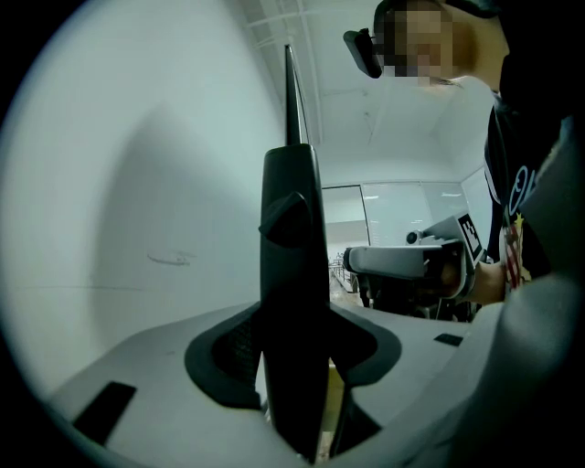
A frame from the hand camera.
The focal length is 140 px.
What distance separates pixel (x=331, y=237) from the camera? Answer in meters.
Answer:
2.191 m
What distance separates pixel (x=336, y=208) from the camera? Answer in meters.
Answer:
2.219 m
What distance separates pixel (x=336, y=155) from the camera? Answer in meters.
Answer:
2.279 m
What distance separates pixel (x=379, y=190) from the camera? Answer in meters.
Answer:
2.033 m
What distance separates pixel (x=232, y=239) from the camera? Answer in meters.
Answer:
0.522 m
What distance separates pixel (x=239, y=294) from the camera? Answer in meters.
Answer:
0.518 m
